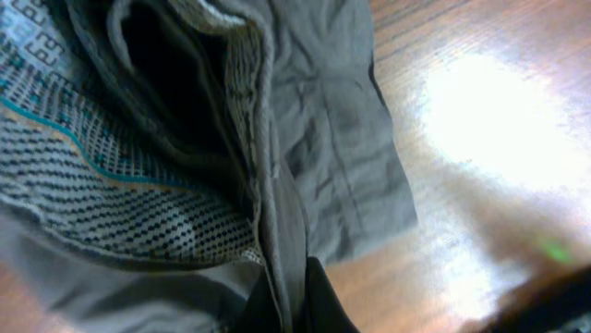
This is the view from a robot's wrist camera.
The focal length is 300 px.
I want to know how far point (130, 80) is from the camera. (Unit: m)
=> Approx. 0.184 m
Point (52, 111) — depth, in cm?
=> Approx. 17.5 cm
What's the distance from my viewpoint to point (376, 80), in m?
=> Approx. 0.208 m
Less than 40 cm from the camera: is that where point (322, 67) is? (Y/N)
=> Y
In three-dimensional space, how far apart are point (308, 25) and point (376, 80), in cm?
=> Approx. 5.9 cm
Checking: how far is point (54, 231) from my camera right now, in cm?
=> Approx. 18.7 cm
